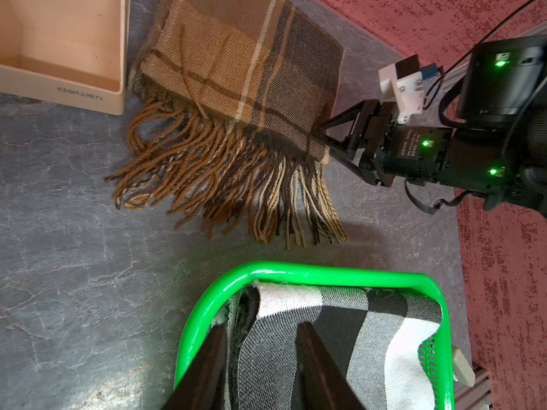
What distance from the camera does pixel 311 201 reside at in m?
0.356

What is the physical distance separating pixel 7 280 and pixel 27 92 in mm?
149

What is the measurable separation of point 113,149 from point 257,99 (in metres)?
0.175

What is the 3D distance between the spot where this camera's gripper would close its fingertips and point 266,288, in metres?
0.092

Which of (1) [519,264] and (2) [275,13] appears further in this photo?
(1) [519,264]

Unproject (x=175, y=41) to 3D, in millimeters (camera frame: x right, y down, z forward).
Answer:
(-108, -168, 246)

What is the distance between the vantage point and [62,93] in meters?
0.189

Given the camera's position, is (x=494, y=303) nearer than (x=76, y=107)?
No

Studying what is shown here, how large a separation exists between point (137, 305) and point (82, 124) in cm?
17.8

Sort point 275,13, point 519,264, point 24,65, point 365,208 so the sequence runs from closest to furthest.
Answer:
point 24,65
point 275,13
point 365,208
point 519,264

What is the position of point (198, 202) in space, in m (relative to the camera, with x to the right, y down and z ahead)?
(-0.089, -0.003, 0.267)

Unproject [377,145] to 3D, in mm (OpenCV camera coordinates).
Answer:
(118, -64, 266)

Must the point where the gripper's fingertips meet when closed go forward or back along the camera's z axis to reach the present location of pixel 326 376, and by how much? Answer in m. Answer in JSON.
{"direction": "back", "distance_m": 0.029}

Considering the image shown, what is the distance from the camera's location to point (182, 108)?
10.07 inches

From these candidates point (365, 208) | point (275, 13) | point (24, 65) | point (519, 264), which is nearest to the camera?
point (24, 65)

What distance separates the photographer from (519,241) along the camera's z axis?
570mm

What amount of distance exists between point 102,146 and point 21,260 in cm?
11.5

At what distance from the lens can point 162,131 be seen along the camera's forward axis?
0.251 m

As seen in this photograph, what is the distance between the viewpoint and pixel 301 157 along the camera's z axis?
1.107ft

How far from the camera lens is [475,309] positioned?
63.0 centimetres

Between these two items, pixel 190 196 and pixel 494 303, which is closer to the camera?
pixel 190 196

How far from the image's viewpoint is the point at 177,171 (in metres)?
0.257

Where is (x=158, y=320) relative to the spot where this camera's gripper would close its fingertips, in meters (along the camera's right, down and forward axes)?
(-0.115, 0.063, 0.137)

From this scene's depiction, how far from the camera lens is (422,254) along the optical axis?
0.514m

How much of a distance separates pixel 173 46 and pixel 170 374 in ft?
1.072

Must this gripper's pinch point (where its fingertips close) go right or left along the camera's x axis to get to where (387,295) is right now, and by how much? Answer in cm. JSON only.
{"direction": "right", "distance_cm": 14.3}

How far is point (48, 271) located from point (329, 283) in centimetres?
26.0
